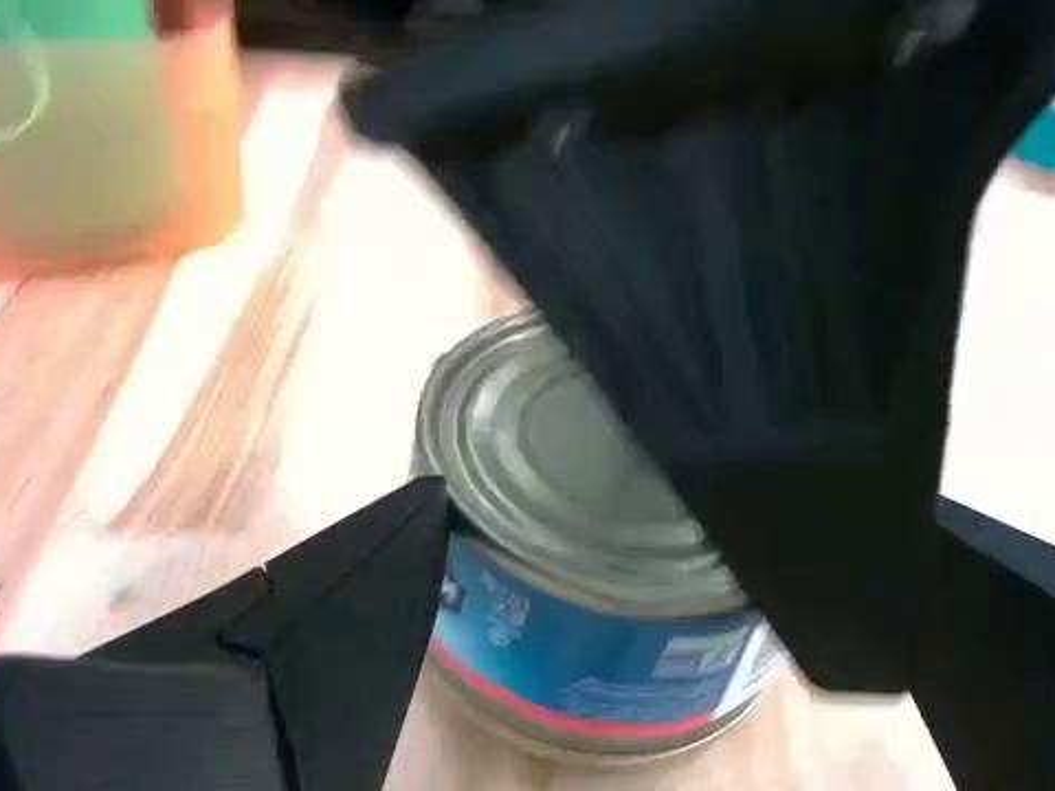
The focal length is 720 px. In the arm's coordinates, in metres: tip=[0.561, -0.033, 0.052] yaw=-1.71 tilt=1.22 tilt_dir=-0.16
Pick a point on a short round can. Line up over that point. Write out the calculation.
Short round can: at (583, 552)
Going straight down, the gripper lands at: (668, 512)
Error right in the picture ≈ -0.013 m
Error up in the picture ≈ -0.010 m
Picture right, in the arm's axes = (cos(yaw), sin(yaw)) = (cos(-1.71), sin(-1.71)) = (-0.139, -0.990)
Picture up, in the arm's axes = (-sin(yaw), cos(yaw)) = (0.990, -0.139)
Move = error right × picture right + error up × picture up = -0.013 × (-0.139, -0.990) + (-0.010) × (0.990, -0.139) = (-0.008, 0.014) m
Target = tip + move = (0.561, -0.033) + (-0.008, 0.014) = (0.553, -0.019) m
Length of the move = √((-0.008)² + 0.014²) = 0.016 m
Lined up before the move (within 0.02 m)? 0.016 < 0.02, so yes
